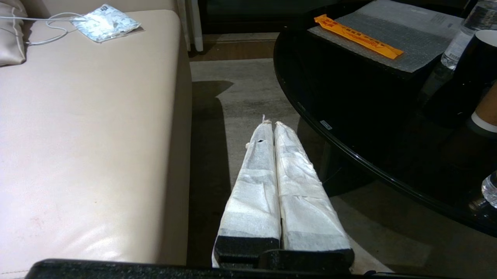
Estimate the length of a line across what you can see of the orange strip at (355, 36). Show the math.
Real size ≈ 26.4 cm
Endpoints: (315, 17), (398, 56)
Size in the image = √((398 − 315)² + (56 − 17)²) = 92 px
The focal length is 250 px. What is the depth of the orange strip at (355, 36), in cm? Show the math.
Depth = focal length × real size / size in the image = 250 × 26.4 / 92 = 71.7 cm
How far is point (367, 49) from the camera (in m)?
0.652
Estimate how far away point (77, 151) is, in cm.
40.2
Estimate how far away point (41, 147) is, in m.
0.406
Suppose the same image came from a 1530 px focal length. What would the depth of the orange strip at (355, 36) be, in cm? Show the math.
Depth = focal length × real size / size in the image = 1530 × 26.4 / 92 = 439.0 cm
